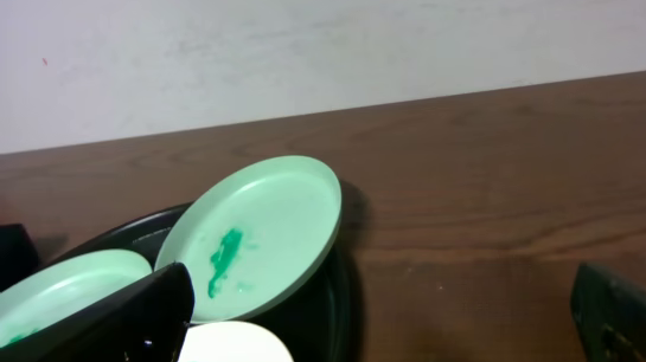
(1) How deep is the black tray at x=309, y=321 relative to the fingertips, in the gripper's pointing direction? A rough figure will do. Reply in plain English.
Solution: 135 millimetres in the pointing direction.
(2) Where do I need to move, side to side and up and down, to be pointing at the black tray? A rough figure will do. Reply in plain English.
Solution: 50 millimetres to the left and 158 millimetres down.
